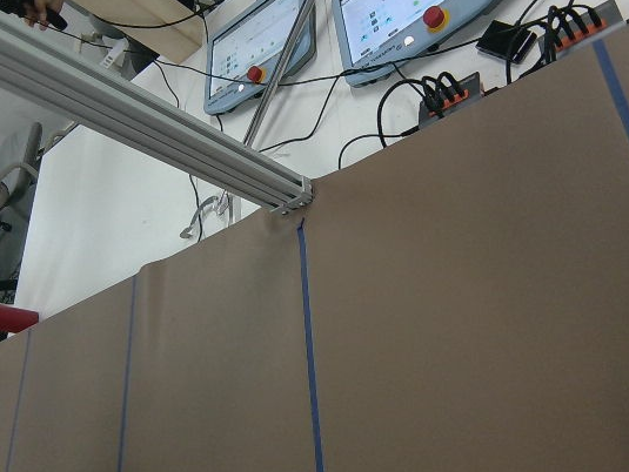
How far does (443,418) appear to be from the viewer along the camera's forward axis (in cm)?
52.6

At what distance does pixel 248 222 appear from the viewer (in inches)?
31.64

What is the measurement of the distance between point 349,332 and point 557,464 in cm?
25.1

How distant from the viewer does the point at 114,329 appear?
3.182ft

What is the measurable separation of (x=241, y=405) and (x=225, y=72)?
2.324ft

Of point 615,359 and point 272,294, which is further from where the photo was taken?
point 272,294

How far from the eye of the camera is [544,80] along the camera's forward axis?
1.811ft

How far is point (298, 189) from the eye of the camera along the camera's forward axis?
69.9 centimetres

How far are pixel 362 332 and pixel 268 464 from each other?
198mm

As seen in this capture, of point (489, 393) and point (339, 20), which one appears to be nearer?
point (489, 393)

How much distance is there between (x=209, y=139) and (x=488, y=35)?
405mm

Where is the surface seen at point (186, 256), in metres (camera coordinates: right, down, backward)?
(-0.208, 0.033, -0.886)

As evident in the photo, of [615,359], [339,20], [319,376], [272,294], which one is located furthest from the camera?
[339,20]

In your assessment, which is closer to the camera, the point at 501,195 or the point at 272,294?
the point at 501,195

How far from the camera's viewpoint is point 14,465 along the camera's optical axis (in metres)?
1.07

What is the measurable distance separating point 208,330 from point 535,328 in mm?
470

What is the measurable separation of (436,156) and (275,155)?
1.390 feet

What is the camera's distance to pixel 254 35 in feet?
3.58

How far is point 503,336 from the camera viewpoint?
0.51 meters

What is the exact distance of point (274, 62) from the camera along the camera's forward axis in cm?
101.8

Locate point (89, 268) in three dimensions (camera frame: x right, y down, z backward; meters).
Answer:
(-0.546, 0.078, -1.333)

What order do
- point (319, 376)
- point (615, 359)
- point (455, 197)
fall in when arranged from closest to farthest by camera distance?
point (615, 359) → point (455, 197) → point (319, 376)

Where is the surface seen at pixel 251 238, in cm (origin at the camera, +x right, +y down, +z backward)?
(-9.2, 0.4, -79.1)
